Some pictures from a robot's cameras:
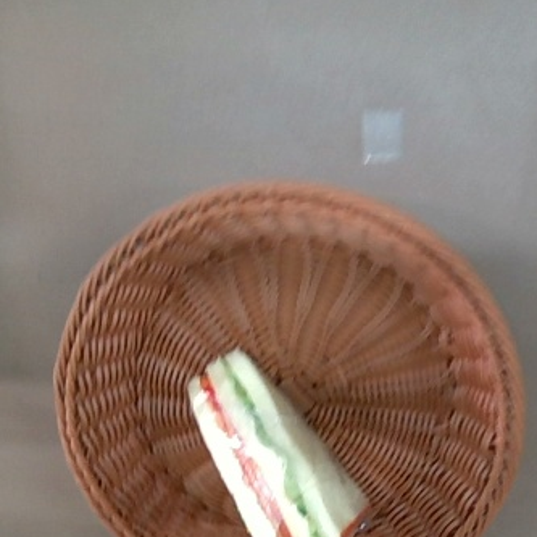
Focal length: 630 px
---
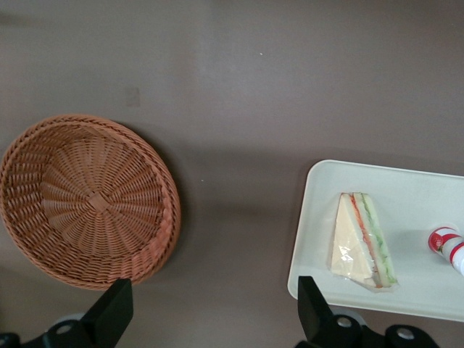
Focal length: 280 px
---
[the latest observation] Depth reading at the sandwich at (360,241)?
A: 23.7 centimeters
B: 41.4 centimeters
B: 41.4 centimeters
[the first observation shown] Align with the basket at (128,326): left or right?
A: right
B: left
B: left
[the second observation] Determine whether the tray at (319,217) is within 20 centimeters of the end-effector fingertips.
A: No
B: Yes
A: No
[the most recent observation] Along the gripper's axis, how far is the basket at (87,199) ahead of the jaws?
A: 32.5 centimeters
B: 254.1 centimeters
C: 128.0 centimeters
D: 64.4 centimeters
A: 32.5 centimeters
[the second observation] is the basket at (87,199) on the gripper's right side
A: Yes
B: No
B: No
